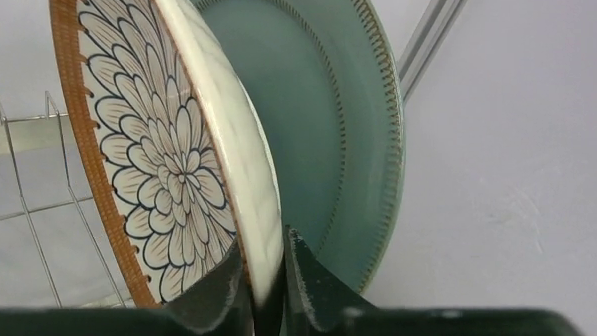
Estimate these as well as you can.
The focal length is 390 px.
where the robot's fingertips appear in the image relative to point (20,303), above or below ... above
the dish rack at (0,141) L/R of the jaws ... left
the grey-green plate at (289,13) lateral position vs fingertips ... 0.8 centimeters right
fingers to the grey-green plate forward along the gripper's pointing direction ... 8.0 centimeters
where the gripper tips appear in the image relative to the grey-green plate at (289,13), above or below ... below
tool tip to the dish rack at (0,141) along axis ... 11.8 centimeters
